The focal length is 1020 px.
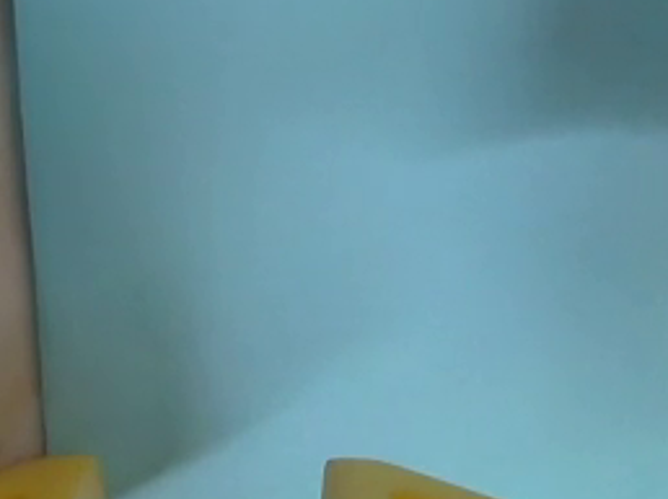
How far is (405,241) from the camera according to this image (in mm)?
116

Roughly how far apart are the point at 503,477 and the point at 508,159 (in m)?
0.04

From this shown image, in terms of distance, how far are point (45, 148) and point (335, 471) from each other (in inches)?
1.45

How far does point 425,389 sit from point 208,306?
1.48 inches

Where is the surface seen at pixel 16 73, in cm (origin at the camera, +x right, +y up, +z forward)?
(-2.5, 1.4, 7.8)

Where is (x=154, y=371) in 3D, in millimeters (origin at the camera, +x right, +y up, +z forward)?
(-17, -11, 96)

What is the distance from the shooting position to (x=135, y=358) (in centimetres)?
9.4

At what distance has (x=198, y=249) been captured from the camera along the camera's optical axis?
96mm

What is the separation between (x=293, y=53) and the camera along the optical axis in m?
0.10

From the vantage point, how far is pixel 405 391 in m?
0.12

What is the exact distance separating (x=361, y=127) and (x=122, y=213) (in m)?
0.03

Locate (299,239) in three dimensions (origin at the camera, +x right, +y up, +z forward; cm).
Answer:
(-0.4, 0.1, 10.5)

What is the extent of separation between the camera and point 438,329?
12.5cm

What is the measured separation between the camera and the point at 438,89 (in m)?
0.11

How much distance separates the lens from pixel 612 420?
0.16 m

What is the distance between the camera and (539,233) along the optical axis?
135 mm
